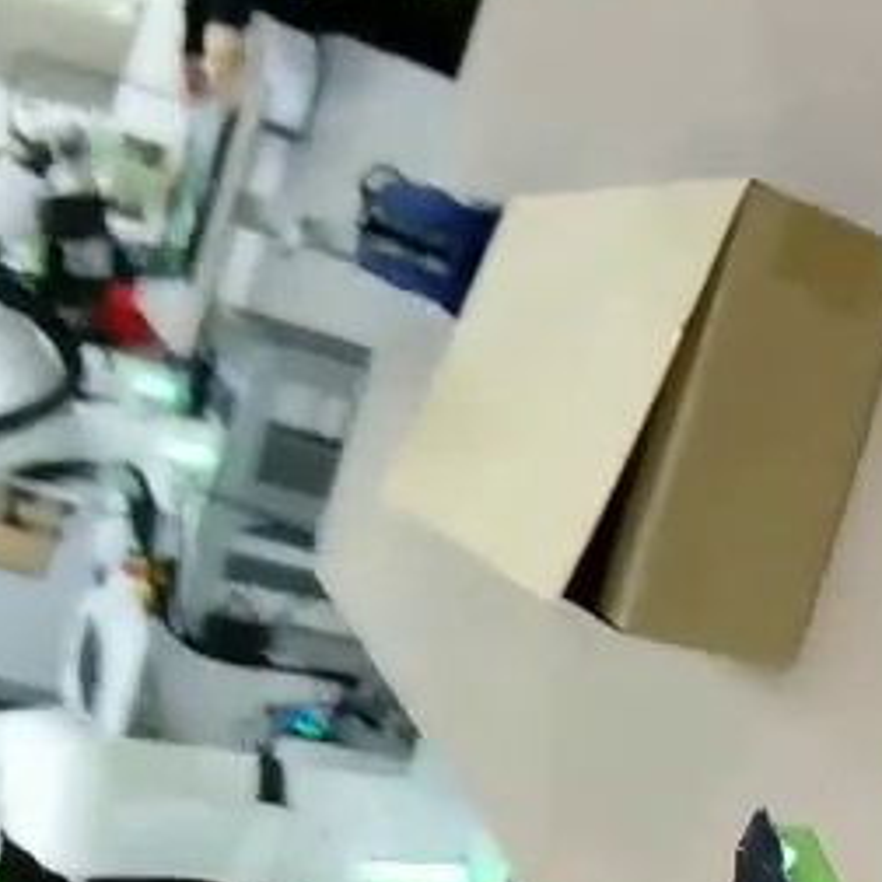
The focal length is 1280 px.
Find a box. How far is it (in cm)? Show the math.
Position in the image: (638, 432)
Opposite edges: (578, 602), (730, 185)
Size in pixels = √((730 − 578)² + (602 − 185)²) = 444 px
True size ≈ 17.7 cm
Distance from the camera = focal length × true size ÷ size in pixels = 1280 × 17.7 ÷ 444 = 51.0 cm
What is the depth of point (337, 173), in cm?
520.0
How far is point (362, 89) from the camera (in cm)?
517.3
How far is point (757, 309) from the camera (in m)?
0.464
